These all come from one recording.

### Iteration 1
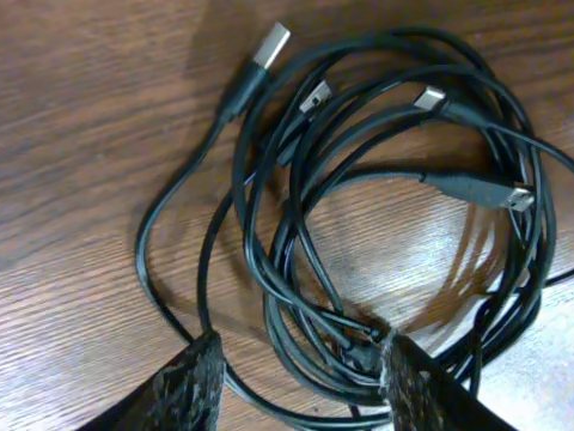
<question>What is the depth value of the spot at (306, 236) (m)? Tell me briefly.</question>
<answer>0.136m.</answer>
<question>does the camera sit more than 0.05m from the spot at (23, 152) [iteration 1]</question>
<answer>yes</answer>
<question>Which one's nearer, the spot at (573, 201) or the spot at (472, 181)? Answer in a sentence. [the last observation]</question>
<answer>That would be the spot at (472, 181).</answer>

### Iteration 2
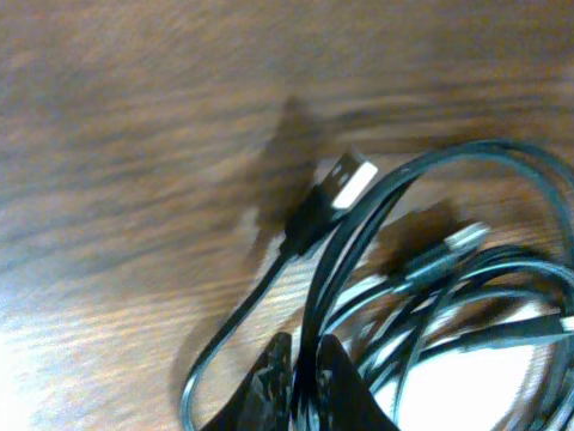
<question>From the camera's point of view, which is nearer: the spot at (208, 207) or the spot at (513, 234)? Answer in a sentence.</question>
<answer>The spot at (208, 207) is closest.</answer>
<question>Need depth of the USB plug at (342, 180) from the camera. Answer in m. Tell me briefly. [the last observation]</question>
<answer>Approximately 0.104m.</answer>
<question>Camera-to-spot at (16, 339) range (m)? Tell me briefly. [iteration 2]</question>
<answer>0.098m.</answer>
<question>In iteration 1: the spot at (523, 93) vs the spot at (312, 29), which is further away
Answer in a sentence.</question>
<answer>The spot at (523, 93) lies farther out.</answer>
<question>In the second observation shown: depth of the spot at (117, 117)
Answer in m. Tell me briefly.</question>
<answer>Estimated at 0.091m.</answer>
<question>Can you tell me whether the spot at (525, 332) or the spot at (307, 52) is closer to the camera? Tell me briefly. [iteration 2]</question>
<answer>Should be the spot at (307, 52).</answer>
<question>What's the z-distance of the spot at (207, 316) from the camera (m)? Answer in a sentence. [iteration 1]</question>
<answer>I'd say 0.142m.</answer>
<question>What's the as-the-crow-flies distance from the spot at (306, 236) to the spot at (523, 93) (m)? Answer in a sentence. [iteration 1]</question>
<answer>It's about 0.111m.</answer>
